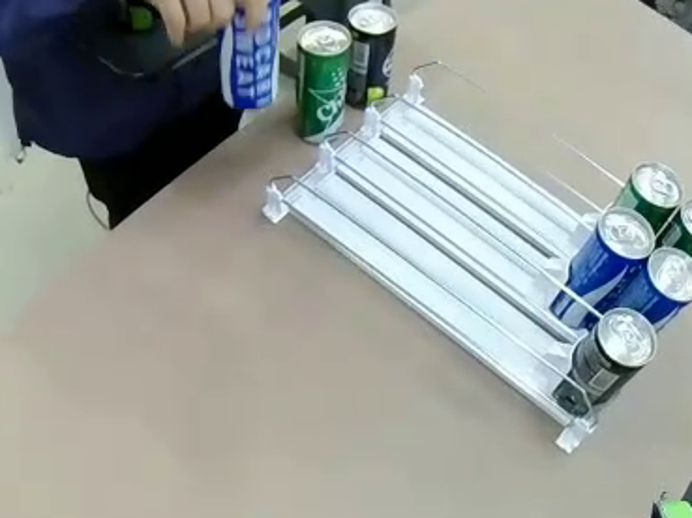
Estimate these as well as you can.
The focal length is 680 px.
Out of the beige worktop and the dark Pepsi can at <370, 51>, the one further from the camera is the dark Pepsi can.
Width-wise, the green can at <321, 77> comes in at five centimetres.
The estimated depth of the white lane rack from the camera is sixty-nine centimetres.
